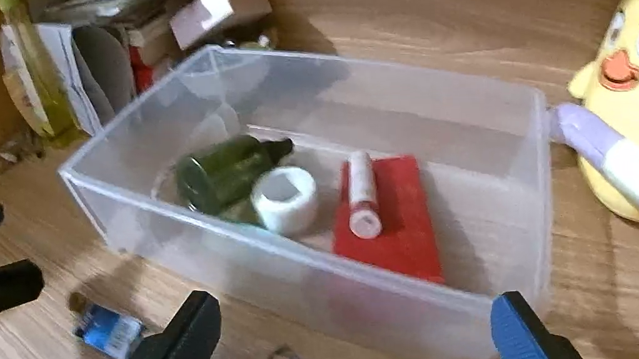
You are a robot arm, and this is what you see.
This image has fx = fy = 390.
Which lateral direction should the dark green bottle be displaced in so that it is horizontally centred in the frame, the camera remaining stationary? Right
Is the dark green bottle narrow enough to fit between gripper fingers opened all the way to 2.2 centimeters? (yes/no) No
